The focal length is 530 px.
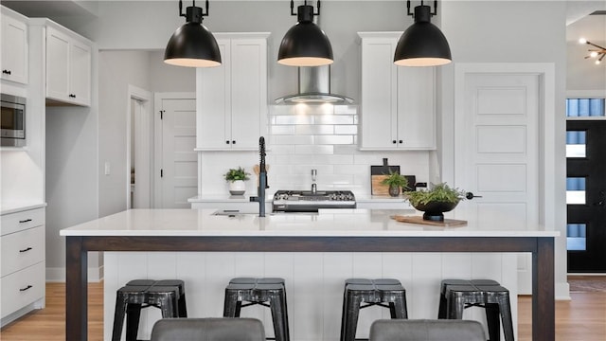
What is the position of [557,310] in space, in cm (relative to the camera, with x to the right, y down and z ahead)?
(222, 122, 465)

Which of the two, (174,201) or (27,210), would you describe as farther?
(174,201)

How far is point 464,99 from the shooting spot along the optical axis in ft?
16.9

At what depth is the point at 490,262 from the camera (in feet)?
10.7

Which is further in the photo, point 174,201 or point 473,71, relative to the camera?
point 174,201

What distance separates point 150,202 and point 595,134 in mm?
5749

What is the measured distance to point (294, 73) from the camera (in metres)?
5.67

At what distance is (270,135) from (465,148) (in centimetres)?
200

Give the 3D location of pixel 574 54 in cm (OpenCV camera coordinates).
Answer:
(345, -147, 677)

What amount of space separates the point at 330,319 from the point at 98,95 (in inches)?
147

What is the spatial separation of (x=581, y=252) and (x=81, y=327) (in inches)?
233

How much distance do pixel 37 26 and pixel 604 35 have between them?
643cm

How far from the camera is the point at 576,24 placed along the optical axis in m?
6.30

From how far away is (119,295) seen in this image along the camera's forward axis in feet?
9.71

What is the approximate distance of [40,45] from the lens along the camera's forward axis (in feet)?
15.3

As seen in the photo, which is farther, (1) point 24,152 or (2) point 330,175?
(2) point 330,175

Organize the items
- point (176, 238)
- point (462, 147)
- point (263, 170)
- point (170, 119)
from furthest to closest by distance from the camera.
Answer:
point (170, 119) > point (462, 147) > point (263, 170) > point (176, 238)

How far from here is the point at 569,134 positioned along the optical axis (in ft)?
21.3

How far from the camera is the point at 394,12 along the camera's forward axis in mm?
5598

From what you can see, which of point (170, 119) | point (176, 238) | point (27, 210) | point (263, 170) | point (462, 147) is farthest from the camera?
point (170, 119)

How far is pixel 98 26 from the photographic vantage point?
18.5 ft

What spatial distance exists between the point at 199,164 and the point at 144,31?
1520 millimetres

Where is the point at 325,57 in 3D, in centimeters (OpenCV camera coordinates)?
(14, -69, 327)
